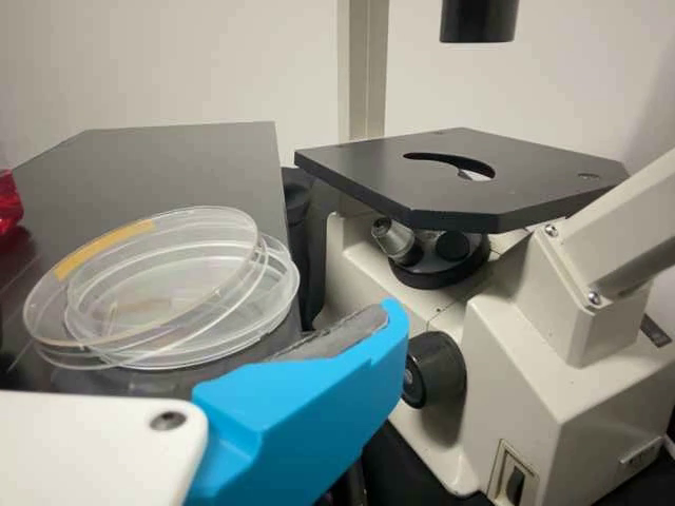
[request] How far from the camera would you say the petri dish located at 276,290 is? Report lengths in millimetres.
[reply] 210 millimetres.
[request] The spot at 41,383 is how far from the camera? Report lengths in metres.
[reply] 0.169 metres.
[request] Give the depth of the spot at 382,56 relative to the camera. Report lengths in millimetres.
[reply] 403 millimetres.
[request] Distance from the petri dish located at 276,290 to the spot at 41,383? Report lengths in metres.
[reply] 0.095 metres.
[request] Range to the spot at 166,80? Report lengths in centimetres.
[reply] 80.9 centimetres.
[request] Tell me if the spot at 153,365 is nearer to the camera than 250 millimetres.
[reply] Yes.
